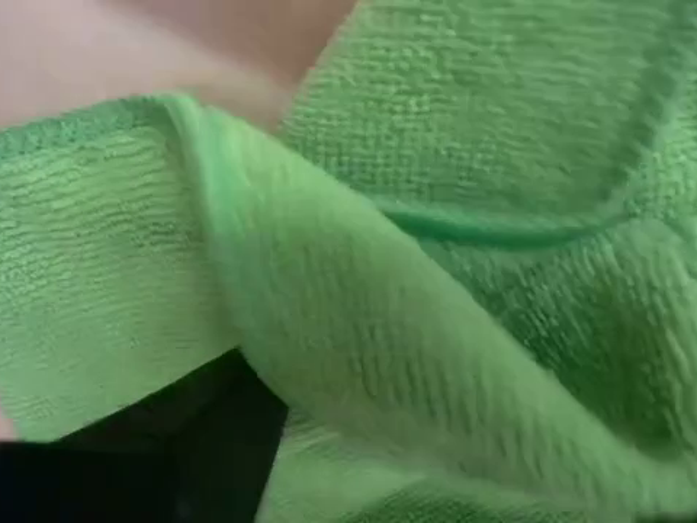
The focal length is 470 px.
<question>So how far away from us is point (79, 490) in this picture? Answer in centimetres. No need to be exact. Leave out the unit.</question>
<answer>5</answer>
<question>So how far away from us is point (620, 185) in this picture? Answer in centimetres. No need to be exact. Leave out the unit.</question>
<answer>8</answer>
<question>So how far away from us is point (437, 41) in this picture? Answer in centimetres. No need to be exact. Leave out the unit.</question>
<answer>8</answer>
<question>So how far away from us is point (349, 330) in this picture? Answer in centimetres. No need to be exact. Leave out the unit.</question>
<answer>9</answer>
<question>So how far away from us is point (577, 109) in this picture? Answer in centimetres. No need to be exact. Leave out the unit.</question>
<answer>8</answer>
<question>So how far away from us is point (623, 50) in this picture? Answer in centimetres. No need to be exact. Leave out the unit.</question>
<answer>8</answer>
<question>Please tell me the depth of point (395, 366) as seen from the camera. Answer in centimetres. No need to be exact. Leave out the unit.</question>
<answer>8</answer>
